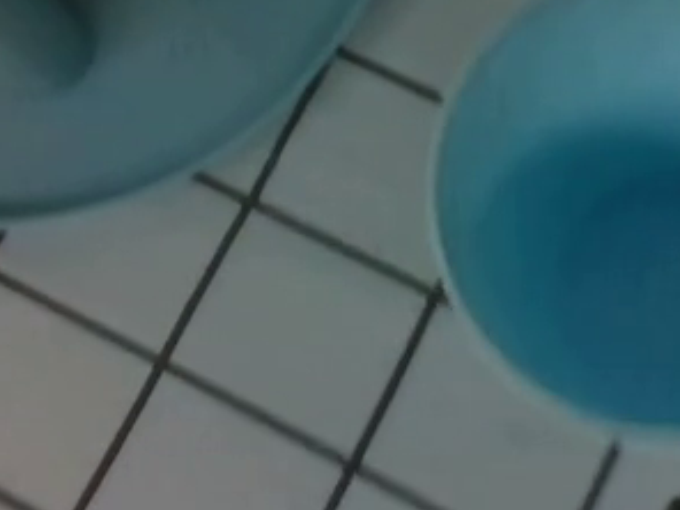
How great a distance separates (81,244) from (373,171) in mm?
75

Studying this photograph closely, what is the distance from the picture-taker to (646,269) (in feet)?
1.00

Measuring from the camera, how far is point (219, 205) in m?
0.33

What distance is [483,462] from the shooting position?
0.979 feet

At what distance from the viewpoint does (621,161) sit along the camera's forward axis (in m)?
0.30

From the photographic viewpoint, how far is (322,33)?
0.33 m

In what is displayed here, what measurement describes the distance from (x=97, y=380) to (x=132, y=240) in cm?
3.4

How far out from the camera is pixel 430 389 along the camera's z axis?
304mm

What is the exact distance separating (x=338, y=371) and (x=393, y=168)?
4.8 cm

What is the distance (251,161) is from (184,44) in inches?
1.47

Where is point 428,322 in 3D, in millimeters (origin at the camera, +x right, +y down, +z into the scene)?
(20, 16, 315)

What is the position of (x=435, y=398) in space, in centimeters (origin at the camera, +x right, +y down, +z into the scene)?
(2.1, 3.1, 30.3)

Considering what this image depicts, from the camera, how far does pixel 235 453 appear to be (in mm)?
312

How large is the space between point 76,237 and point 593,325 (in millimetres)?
127

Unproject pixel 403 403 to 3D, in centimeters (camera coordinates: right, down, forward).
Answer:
(1.4, 3.3, 30.8)

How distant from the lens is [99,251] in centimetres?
34.2

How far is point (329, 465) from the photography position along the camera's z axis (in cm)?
31.3

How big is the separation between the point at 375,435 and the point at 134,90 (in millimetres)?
105
